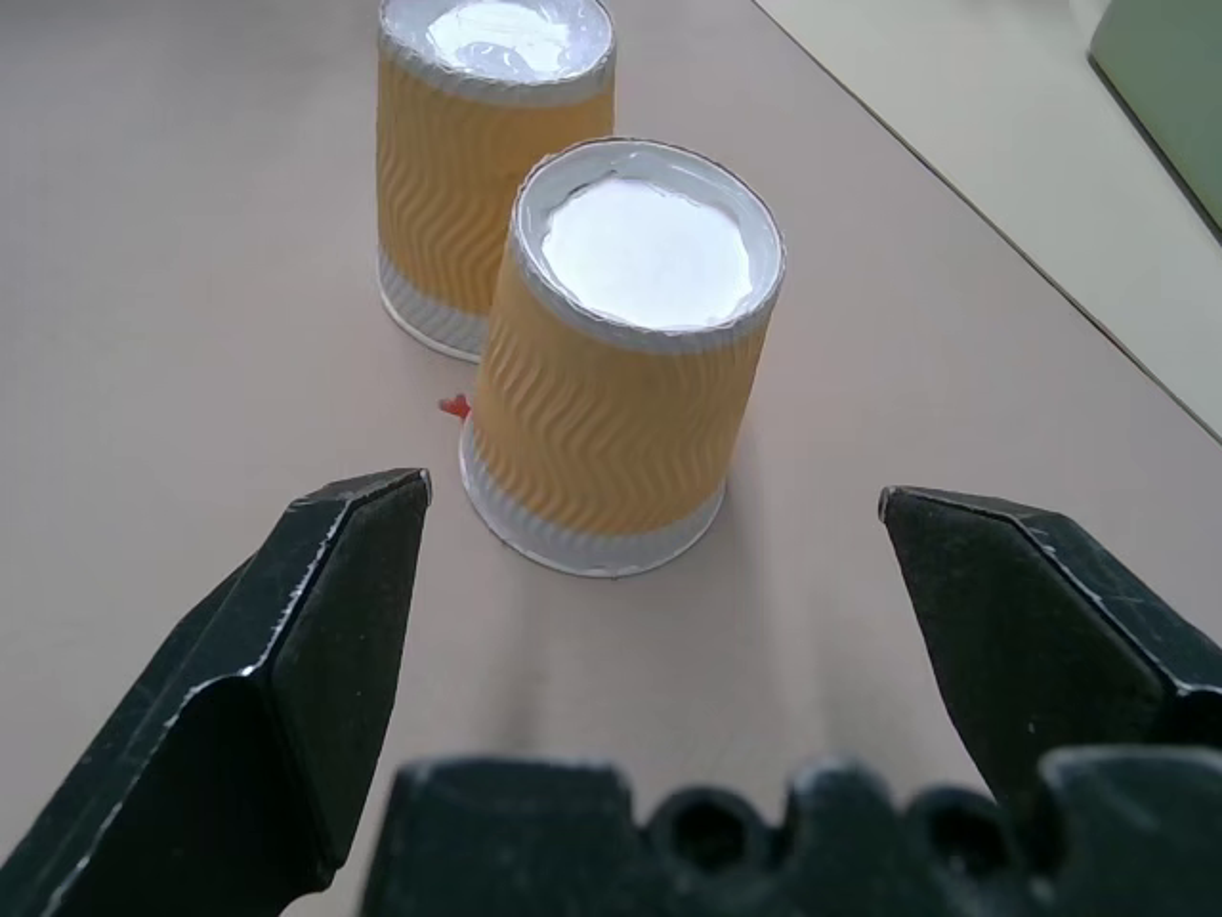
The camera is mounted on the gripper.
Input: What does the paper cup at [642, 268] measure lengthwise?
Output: Approx. 10.6 centimeters
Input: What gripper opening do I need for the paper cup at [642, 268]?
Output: Approx. 5.8 centimeters
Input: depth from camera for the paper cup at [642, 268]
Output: Approx. 15.1 centimeters
